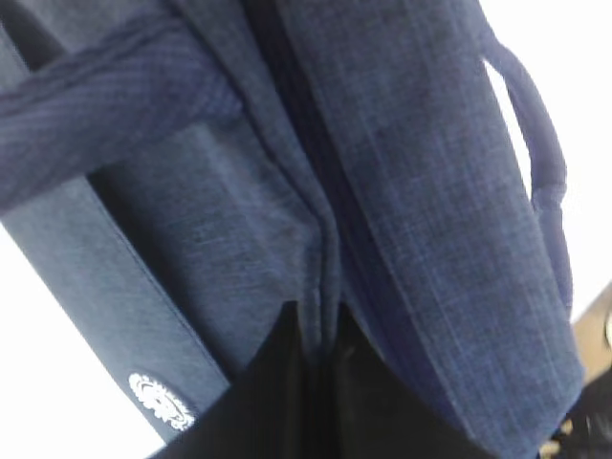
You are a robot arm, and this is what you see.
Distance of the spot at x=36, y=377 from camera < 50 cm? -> yes
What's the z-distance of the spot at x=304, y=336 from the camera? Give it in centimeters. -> about 9.8 cm
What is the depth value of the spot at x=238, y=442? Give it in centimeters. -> about 6.4 cm
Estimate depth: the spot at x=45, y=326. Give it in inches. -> about 9.0 in
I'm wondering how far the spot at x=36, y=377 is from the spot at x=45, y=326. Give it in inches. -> about 1.0 in
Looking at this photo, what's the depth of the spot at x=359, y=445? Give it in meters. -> about 0.064 m
